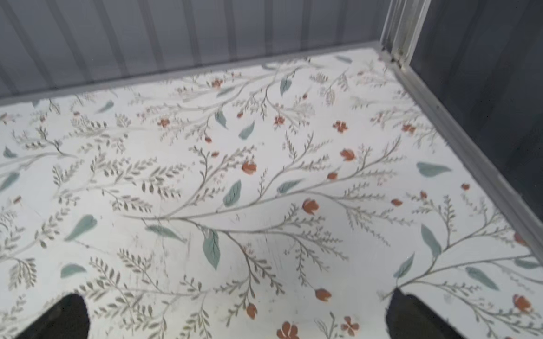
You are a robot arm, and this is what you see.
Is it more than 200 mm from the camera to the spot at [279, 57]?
yep
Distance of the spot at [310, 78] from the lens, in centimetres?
42
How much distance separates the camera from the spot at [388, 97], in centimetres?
40
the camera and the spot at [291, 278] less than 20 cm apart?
nope
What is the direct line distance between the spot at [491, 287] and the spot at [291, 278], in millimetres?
154
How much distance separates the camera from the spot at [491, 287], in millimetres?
269
